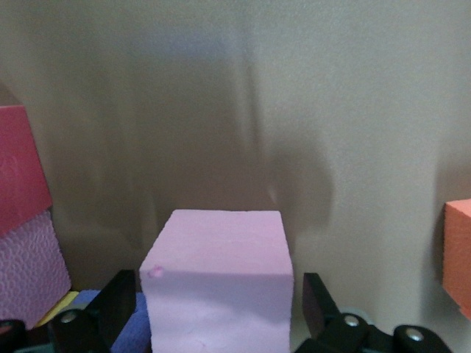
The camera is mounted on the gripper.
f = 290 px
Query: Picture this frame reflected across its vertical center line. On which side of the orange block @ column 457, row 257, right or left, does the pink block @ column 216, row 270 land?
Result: right
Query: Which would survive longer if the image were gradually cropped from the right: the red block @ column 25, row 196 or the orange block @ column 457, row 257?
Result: the red block
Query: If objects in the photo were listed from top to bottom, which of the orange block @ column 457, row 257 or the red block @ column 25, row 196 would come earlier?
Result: the red block
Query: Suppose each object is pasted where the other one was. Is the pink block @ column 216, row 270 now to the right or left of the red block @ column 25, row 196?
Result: left
